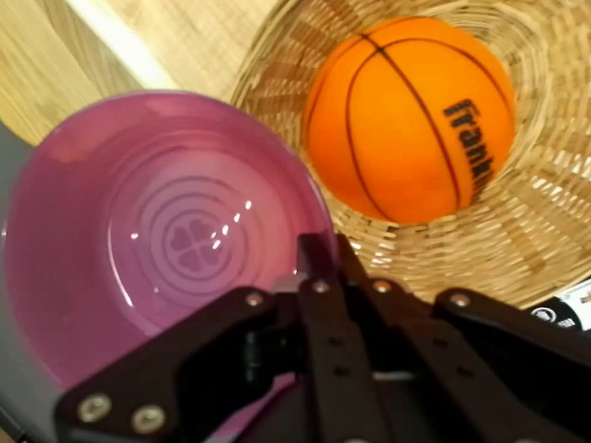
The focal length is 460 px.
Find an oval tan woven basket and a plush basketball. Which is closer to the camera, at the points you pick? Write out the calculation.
Oval tan woven basket: pixel (557, 216), depth ≈ 21.8 cm
Plush basketball: pixel (408, 118), depth ≈ 17.2 cm
Comparison: 17.2 < 21.8
Answer: plush basketball
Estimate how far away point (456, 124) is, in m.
0.170
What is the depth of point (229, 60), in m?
0.275
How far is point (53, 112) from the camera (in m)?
0.737
